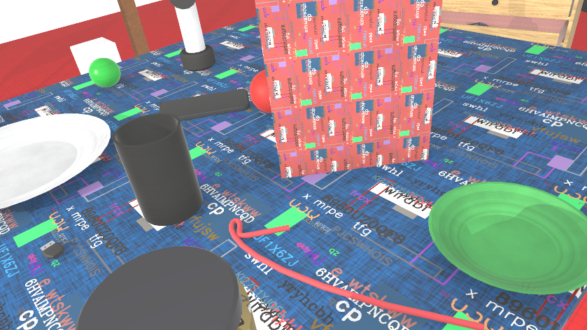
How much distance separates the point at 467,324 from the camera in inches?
13.33

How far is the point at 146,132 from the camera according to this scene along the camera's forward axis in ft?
1.612

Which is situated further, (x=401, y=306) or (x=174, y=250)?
(x=401, y=306)

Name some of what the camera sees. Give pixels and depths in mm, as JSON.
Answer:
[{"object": "mug", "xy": [159, 168], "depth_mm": 444}, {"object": "phone", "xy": [207, 104], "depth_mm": 721}, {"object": "ball", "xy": [104, 72], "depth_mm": 817}]

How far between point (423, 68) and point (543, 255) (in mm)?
223

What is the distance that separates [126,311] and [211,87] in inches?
24.79

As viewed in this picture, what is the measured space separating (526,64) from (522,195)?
0.402 metres

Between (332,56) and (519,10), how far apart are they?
1.844 metres

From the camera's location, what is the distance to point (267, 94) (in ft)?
2.112

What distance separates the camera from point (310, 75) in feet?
1.519

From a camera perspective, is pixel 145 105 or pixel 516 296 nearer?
pixel 516 296

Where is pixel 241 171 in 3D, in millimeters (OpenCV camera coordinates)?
(-69, 9, 560)

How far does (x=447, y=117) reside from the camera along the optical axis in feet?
2.031

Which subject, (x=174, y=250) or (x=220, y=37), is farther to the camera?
(x=220, y=37)

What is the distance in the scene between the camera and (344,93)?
47.8cm

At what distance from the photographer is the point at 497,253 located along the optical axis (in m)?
0.396

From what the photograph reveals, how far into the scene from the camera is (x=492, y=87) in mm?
682

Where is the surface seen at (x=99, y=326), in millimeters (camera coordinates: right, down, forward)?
(-95, 79, 210)
